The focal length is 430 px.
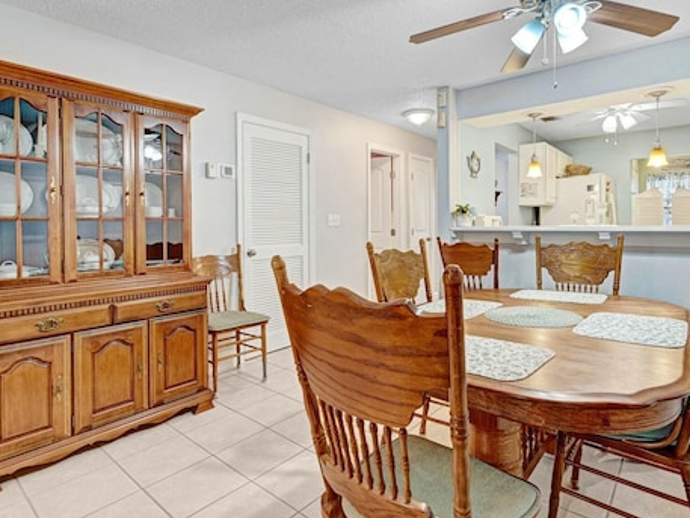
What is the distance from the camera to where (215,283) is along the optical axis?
345cm

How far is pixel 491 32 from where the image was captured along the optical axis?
106 inches

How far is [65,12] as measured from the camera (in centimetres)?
266

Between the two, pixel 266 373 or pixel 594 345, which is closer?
pixel 594 345

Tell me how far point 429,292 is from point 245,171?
6.41 feet

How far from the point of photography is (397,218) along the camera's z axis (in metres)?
5.53

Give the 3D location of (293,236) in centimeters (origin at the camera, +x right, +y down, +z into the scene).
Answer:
(-46, -21, 411)

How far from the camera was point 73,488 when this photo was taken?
199cm

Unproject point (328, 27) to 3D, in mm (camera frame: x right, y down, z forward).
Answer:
(-91, -1445, 2745)

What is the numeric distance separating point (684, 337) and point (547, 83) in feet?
8.80

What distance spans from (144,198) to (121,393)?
1.08 m

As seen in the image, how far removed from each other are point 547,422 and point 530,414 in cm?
4

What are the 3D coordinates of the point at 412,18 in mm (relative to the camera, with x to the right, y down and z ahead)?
(417, -1440, 2580)

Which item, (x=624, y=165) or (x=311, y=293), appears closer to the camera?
(x=311, y=293)

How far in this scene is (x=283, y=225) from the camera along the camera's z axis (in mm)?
4017

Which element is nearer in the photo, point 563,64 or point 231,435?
point 231,435

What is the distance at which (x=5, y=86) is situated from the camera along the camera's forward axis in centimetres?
214

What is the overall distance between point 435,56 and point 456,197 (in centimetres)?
125

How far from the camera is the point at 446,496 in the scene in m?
0.98

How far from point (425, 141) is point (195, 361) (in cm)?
438

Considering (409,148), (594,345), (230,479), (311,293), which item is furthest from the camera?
(409,148)

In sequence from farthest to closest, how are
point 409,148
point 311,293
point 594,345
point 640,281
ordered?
point 409,148, point 640,281, point 594,345, point 311,293

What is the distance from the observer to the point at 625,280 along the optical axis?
9.95ft
